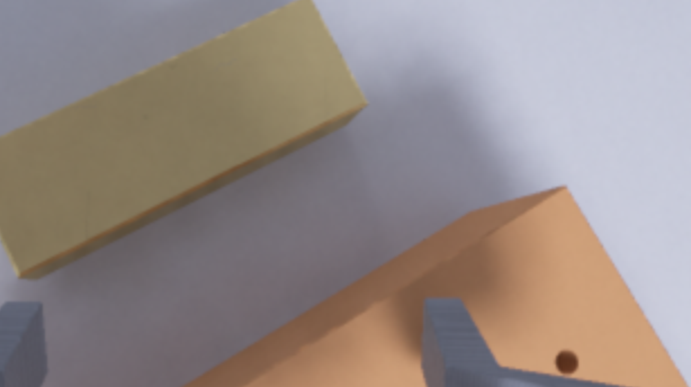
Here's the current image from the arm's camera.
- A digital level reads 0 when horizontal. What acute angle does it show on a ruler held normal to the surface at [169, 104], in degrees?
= 90
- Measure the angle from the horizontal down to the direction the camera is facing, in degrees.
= 77
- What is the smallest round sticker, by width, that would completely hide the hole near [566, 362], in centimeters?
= 0.5
